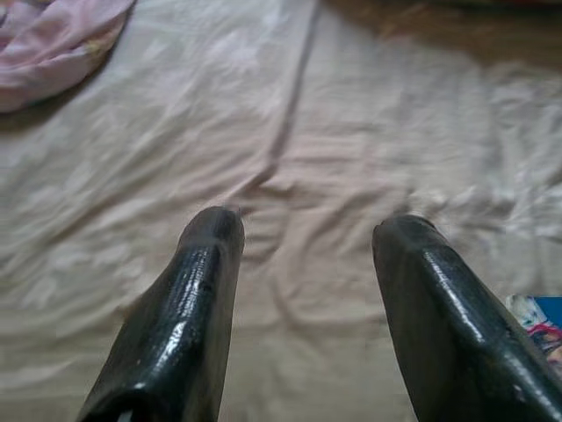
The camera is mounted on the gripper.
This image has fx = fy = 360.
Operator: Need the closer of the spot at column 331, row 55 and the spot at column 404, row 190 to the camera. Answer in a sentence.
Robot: Comparing how far the spot at column 331, row 55 and the spot at column 404, row 190 are from the camera, the nearer is the spot at column 404, row 190.
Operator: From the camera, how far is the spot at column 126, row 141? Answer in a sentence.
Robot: In this image, the depth of the spot at column 126, row 141 is roughly 412mm.
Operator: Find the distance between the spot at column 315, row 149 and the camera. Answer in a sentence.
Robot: Along the camera's viewing axis, the spot at column 315, row 149 is 424mm out.
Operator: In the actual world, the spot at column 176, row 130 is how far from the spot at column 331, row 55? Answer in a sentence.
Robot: The real-world distance between the spot at column 176, row 130 and the spot at column 331, row 55 is approximately 255mm.
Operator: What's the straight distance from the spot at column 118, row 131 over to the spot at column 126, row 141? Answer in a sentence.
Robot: The 3D distance between the spot at column 118, row 131 and the spot at column 126, row 141 comes to 19mm.
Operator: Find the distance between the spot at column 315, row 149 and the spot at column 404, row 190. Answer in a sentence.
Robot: Between the spot at column 315, row 149 and the spot at column 404, row 190, the distance is 113mm.
